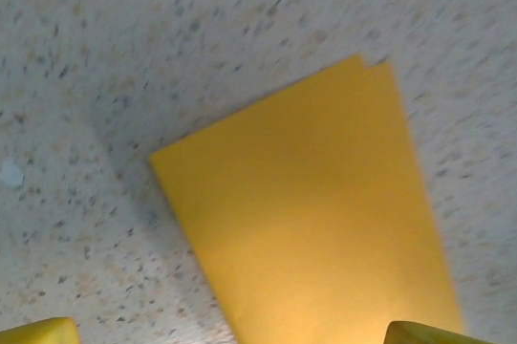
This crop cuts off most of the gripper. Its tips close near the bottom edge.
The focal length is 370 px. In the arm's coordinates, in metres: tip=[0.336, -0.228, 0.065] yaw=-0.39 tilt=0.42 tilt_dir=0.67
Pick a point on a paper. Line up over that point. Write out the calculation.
Paper: at (296, 195)
Going straight down, the gripper lands at: (202, 276)
Offset right in the image ~ 0.038 m
Offset up in the image ~ 0.032 m
Image right, in the arm's axes = (cos(yaw), sin(yaw)) = (cos(-0.39), sin(-0.39)) = (0.925, -0.380)
Image up, in the arm's axes = (-sin(yaw), cos(yaw)) = (0.380, 0.925)
Move = offset right * image right + offset up * image up = 0.038 * (0.925, -0.380) + 0.032 * (0.380, 0.925) = (0.047, 0.015) m
Target = tip + move = (0.336, -0.228) + (0.047, 0.015) = (0.383, -0.213) m
Length of the move = sqrt(0.047**2 + 0.015**2) = 0.049 m
Lined up before moving (within 0.02 m)? 0.049 >= 0.02, so no
